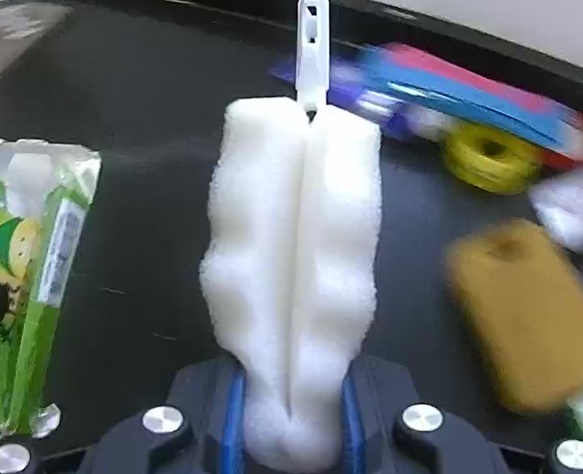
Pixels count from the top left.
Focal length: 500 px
Q: How far is the point at <151, 196> to the point at <391, 67>?
[a] 11 cm
[b] 19 cm
A: [b]
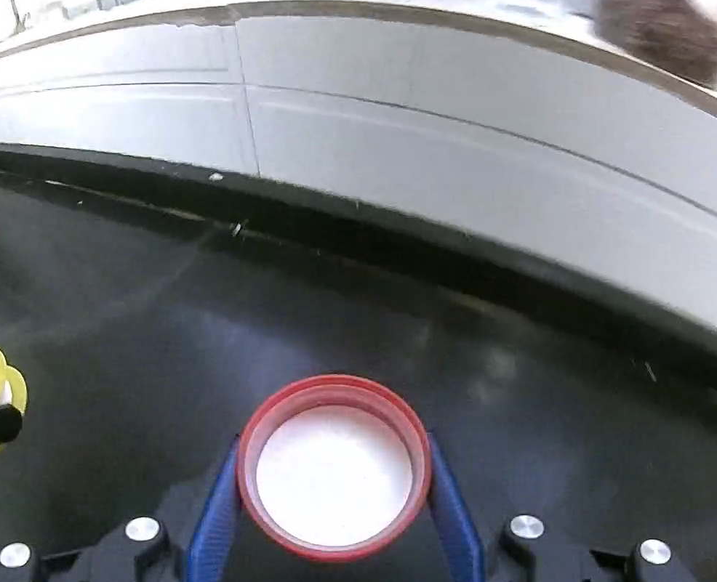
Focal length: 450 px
Q: How far is the point at <586, 465> to the point at <596, 237>?
[a] 4 cm
[b] 13 cm
[c] 7 cm
A: [b]
